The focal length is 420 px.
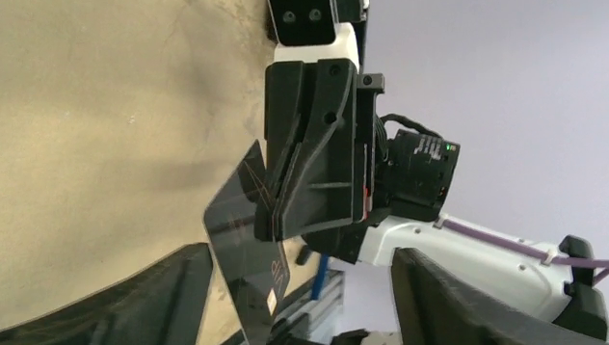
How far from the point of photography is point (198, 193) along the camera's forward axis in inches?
16.09

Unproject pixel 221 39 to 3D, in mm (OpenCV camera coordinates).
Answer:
(-82, -131, 419)

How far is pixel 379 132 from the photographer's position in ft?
1.034

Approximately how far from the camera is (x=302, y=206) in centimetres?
22.3

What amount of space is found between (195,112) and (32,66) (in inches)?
6.04

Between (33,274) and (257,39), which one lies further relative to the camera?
(257,39)

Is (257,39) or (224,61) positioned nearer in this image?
(224,61)

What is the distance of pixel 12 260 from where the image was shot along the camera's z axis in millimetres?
248

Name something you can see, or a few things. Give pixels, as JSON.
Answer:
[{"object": "dark credit card", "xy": [246, 239]}]

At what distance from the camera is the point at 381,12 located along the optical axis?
81.7 centimetres

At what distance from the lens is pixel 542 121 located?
2.306 ft

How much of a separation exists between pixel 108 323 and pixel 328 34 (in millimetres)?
241

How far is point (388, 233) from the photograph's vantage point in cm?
35.5

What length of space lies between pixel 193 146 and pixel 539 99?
23.95 inches

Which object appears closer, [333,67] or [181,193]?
[333,67]

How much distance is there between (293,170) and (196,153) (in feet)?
0.688

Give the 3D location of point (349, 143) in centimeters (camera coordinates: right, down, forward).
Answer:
(2.7, -1.8, 25.1)

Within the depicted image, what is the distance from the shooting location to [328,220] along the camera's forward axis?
244 millimetres
